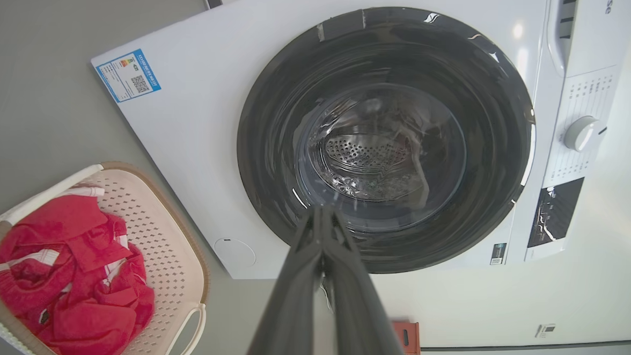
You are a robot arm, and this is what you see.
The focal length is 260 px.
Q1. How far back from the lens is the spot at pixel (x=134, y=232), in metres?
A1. I'd estimate 0.499 m.

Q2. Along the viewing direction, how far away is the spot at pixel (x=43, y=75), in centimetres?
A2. Close to 42.9 cm.

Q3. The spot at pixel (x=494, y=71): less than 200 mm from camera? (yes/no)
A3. no

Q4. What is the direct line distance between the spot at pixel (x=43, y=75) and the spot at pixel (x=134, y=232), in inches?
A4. 11.4 in

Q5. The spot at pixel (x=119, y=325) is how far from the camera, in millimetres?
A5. Looks like 411 mm.

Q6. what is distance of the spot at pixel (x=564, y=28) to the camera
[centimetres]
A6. About 35.0 cm from the camera.

